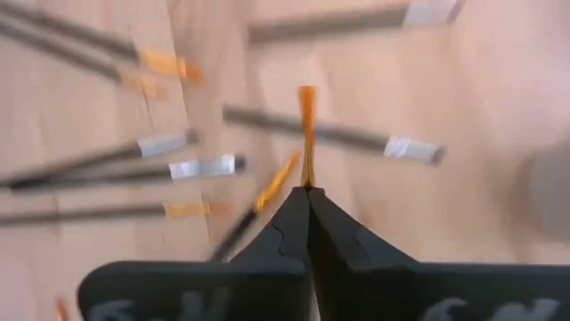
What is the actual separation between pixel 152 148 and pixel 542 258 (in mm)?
250

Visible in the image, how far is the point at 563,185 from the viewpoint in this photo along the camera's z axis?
175mm

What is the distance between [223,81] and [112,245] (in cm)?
12.7

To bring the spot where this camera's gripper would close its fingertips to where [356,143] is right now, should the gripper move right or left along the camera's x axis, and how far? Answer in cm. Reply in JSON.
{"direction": "right", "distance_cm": 3.6}

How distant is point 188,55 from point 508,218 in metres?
0.228

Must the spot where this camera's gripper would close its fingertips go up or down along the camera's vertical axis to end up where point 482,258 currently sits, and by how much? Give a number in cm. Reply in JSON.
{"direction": "down", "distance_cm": 3.9}

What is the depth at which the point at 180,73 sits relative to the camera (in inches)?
7.60

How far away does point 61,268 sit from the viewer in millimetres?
181

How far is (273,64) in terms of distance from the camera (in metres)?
0.192

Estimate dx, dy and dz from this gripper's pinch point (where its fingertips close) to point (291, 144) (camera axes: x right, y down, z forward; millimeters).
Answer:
(-5, -29, 75)

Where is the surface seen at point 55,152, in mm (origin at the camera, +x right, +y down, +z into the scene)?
(-151, -6, 190)

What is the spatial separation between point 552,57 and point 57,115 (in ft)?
1.078

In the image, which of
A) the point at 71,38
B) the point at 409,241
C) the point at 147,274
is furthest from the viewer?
the point at 71,38

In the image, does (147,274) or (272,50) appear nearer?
(147,274)

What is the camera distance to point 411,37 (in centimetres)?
19.0

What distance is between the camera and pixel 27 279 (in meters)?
0.181

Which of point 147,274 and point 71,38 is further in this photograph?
point 71,38

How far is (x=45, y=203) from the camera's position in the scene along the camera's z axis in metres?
0.186

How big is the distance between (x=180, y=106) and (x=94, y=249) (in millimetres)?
106

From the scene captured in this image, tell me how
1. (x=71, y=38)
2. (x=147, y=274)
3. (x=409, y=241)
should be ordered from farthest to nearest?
(x=71, y=38)
(x=409, y=241)
(x=147, y=274)

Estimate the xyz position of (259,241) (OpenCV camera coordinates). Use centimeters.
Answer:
(-0.5, 1.8, 6.7)

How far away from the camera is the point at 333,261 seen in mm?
71

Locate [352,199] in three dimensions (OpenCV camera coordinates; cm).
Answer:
(4.3, 2.3, 17.9)

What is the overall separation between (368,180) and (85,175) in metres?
0.182

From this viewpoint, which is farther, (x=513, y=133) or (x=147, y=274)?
(x=513, y=133)

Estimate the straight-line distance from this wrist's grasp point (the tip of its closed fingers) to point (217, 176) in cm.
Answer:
9.2

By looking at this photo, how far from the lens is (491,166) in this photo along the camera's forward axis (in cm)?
17.8
